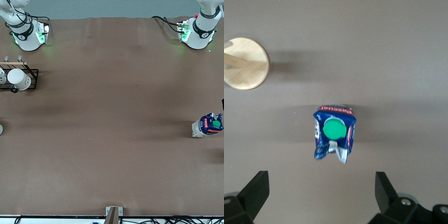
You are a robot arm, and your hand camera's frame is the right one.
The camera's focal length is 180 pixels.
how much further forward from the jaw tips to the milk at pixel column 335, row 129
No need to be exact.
About 0.11 m, forward only.
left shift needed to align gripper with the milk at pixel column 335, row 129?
Nope
